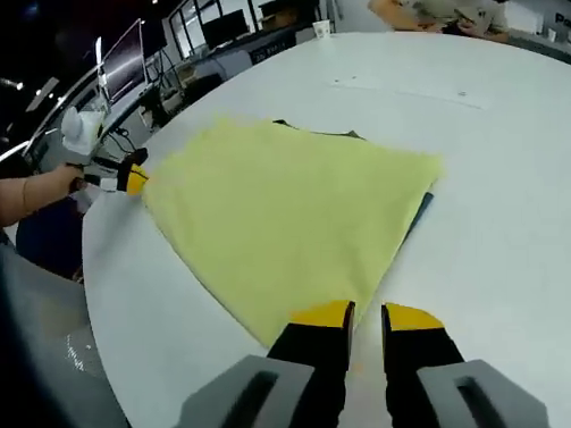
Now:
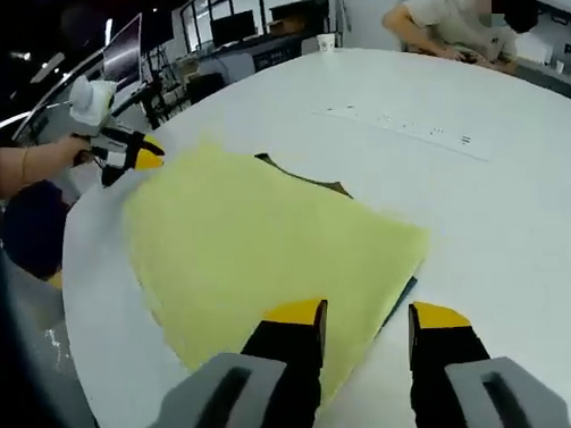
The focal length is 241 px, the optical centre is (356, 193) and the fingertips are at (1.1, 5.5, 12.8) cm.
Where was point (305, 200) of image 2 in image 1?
[324, 148]
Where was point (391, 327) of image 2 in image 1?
[410, 245]
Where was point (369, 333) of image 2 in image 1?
[390, 253]
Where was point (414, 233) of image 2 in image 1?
[427, 158]
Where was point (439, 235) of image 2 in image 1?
[447, 162]
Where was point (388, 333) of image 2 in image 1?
[408, 251]
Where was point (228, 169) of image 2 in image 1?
[248, 138]
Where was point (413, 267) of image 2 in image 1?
[427, 184]
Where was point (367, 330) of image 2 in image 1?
[388, 251]
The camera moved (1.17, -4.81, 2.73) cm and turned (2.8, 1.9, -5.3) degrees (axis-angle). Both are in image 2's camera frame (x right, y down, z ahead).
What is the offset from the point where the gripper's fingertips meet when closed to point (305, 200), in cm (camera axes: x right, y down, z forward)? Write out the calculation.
Same point in image 1: (324, 148)
Lens distortion: small
With the camera's turn undone = (324, 148) rotated by (-2.8, -1.9, 5.3) degrees = (320, 157)
Shift in y = 157 - 200 = -43 px
Pixels from centre = 157 - 193 = -36 px
Depth = (focal length * move down - pixels from centre * move ahead) / shift = (241 * (-4.81) - (-36) * 2.73) / (-43) = (-1159.21 - (-98.28)) / (-43) = -1060.93 / (-43) = 24.7 cm
Right of the camera = (x - centre x) * depth / focal length = (305 - 356) * 24.7 / 241 = -5.2 cm
Down from the camera = (y - centre y) * depth / focal length = (200 - 193) * 24.7 / 241 = 0.7 cm
From the fingertips = (right, down, depth) - fingertips = (-5.2, 0.7, 24.7) - (1.1, 5.5, 12.8) = (-6.3, -4.8, 11.9) cm
Between the fingers? no
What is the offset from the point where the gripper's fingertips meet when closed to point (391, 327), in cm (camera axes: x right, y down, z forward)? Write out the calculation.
Same point in image 1: (410, 245)
Lens distortion: too large to triangulate
Depth ~ 14.7 cm
Right of the camera ~ 2.4 cm
Down from the camera ~ 9.3 cm
From the fingertips = (right, down, depth) - fingertips = (2.4, 9.3, 14.7) - (1.1, 5.5, 12.8) = (1.3, 3.8, 1.9) cm
Between the fingers? no
